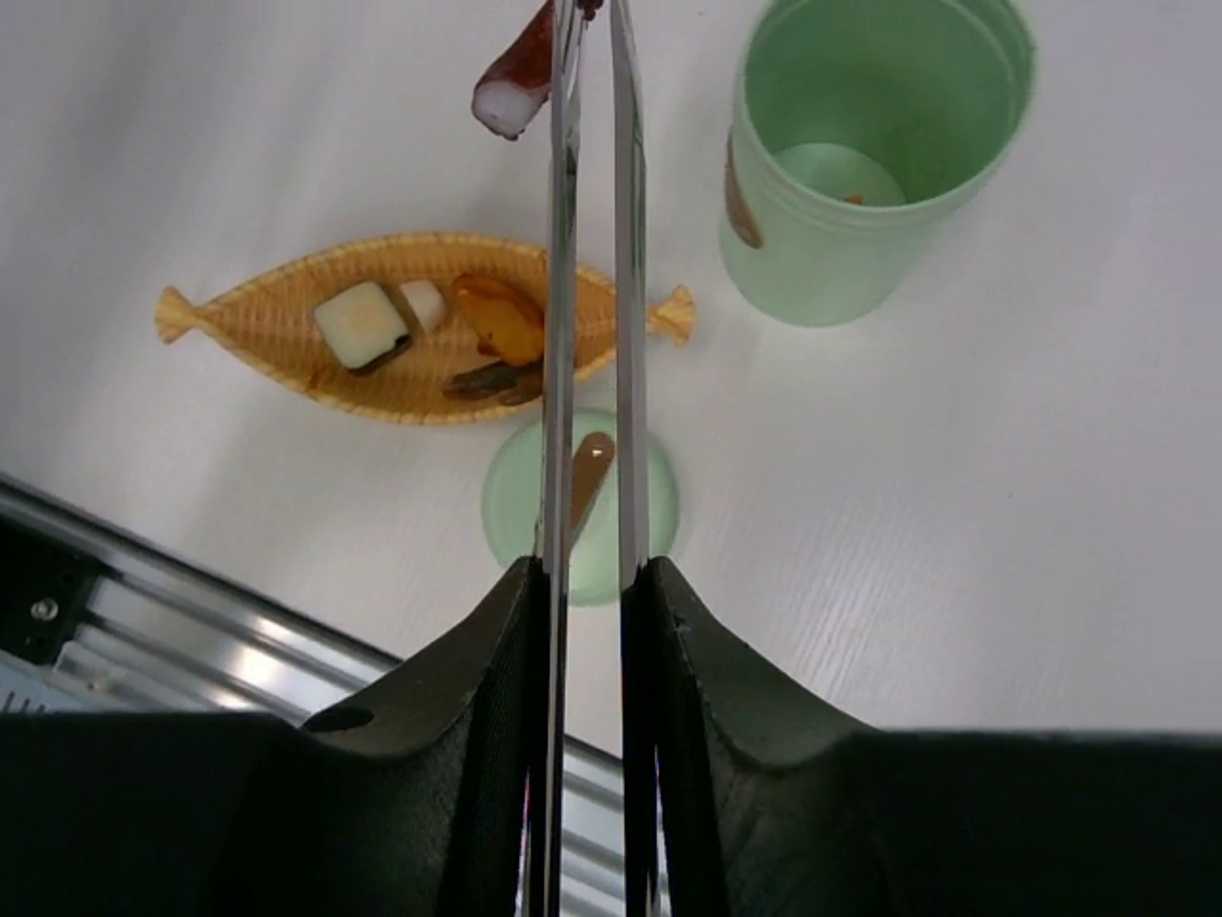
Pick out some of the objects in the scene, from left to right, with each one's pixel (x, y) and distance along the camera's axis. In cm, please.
boat-shaped wicker basket: [266, 319]; 42.2 cm
small white piece: [361, 325]; 40.9 cm
small white piece: [424, 298]; 40.7 cm
orange toy food: [506, 321]; 39.6 cm
light green lid: [510, 499]; 40.6 cm
red sausage-shaped object: [514, 86]; 22.3 cm
dark brown piece: [518, 384]; 40.1 cm
green plastic container: [860, 127]; 38.6 cm

